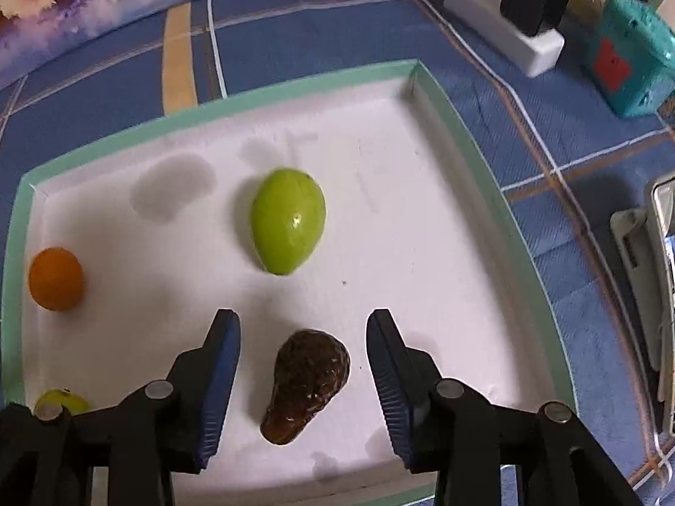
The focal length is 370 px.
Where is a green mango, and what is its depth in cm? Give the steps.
Pixel: (288, 220)
Endpoints: (279, 275), (294, 169)
Size in pixels = √((294 - 279)² + (275 - 169)²) = 107 px
Real size ≈ 5.2 cm
Depth = focal length · real size / size in pixels = 370 · 5.2 / 107 = 18.0 cm
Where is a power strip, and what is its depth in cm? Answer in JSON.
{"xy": [499, 23], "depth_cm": 24.2}
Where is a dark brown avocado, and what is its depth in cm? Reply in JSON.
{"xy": [307, 376], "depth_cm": 14.5}
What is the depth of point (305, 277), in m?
0.193
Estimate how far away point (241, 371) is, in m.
0.175
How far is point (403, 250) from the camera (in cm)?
19.4
